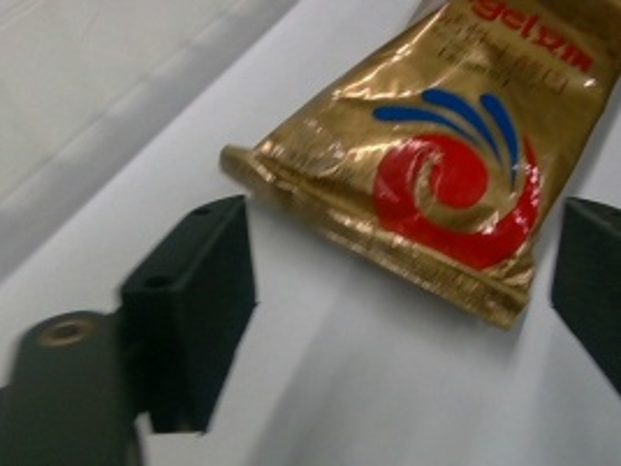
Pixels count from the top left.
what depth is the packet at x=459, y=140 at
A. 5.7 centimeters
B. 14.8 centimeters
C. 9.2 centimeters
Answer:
B
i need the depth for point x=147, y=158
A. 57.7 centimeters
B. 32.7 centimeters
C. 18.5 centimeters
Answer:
C
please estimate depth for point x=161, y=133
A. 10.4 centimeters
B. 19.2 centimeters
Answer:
B
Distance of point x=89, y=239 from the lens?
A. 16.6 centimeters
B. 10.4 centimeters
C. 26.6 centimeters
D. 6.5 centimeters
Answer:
A
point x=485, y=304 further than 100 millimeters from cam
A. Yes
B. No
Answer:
A
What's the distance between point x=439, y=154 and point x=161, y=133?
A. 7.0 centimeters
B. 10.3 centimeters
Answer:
B
